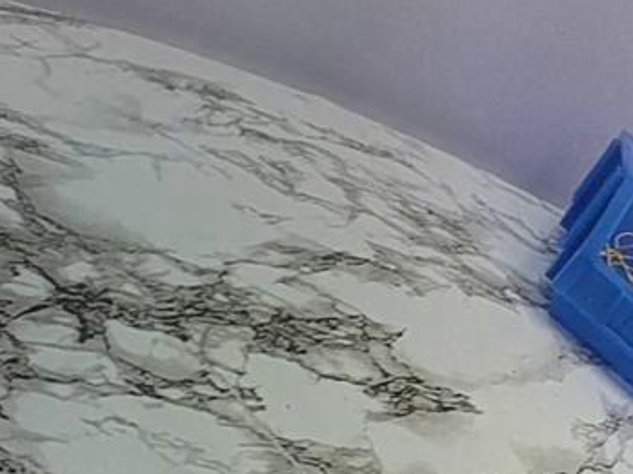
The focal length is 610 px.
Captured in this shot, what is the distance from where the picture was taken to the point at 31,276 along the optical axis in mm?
227

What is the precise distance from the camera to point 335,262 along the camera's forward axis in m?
0.336

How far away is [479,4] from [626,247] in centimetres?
26.8

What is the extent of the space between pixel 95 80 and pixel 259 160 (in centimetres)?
12.2

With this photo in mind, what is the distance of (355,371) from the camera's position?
0.895ft

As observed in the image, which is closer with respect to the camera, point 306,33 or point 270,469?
point 270,469

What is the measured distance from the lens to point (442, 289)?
36.7cm

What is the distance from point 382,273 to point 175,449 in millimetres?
181

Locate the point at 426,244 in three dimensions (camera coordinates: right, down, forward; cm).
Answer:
(7.3, 0.4, 40.4)

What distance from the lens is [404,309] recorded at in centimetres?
33.0

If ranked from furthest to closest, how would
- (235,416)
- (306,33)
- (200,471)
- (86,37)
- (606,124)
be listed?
(606,124), (306,33), (86,37), (235,416), (200,471)

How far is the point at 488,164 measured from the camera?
24.66 inches

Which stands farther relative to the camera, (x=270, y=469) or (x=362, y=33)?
(x=362, y=33)

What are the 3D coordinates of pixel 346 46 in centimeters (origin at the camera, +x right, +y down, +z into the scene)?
(2.9, -17.1, 53.5)

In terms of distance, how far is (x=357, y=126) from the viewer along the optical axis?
0.517m

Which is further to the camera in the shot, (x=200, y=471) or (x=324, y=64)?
(x=324, y=64)

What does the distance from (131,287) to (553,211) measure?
489 millimetres

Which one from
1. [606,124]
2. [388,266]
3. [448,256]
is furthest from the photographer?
[606,124]

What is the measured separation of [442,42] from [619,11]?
0.188 m

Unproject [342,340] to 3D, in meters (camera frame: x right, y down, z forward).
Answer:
(0.013, 0.048, 0.285)

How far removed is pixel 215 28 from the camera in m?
0.508

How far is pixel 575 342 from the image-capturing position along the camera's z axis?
0.407 metres

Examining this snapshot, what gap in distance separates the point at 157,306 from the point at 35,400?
7.3 cm
